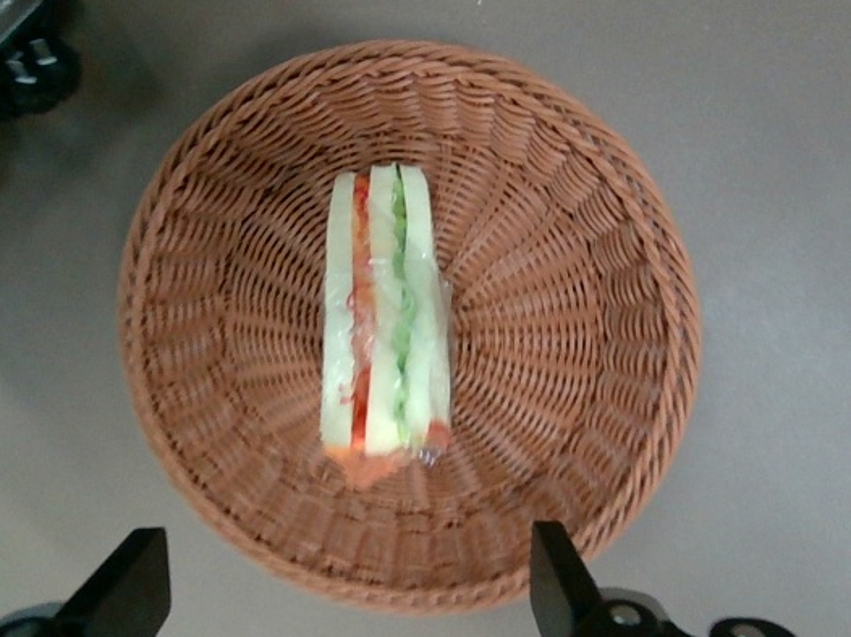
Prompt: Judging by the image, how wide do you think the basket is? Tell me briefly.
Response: The basket is approximately 11 inches in width.

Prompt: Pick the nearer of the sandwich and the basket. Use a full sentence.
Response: Comparing the sandwich with the basket, the nearer to the camera is the sandwich.

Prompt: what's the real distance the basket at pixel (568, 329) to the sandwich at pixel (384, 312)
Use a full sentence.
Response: The basket and the sandwich sit about 5 inches from each other.

